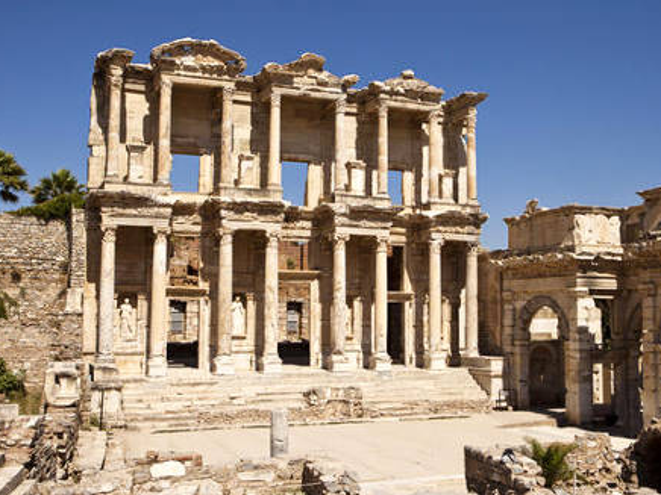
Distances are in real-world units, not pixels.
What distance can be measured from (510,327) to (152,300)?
1179cm

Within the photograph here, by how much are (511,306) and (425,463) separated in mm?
10542

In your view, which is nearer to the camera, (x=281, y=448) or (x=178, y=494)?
(x=178, y=494)

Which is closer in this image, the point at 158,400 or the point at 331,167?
the point at 158,400

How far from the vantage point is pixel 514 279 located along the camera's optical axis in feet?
84.7

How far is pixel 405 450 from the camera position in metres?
18.5

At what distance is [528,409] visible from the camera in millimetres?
26595

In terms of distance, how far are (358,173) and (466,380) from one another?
27.2 feet

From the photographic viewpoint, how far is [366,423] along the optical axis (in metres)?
23.6

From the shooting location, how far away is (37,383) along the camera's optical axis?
22.7 meters

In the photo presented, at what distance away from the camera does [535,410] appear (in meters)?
26.6

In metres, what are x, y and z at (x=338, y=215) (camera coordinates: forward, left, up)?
(27.50, -0.30, 1.11)

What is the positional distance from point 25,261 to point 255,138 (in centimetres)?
1023

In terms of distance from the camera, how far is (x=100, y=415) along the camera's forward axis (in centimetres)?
2080

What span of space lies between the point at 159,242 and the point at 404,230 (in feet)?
31.2

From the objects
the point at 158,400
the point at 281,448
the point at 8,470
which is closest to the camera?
the point at 8,470

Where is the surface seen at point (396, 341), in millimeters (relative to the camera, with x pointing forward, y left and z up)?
(33244, -2800, -3989)

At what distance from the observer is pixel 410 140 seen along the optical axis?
3116 cm

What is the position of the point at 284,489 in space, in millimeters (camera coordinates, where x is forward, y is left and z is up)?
(13042, 764, -4019)

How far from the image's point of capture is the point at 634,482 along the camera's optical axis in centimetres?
1433

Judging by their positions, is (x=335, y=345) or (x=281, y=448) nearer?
(x=281, y=448)

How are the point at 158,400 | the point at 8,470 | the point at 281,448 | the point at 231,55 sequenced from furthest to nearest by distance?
the point at 231,55
the point at 158,400
the point at 281,448
the point at 8,470

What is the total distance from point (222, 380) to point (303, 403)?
265cm
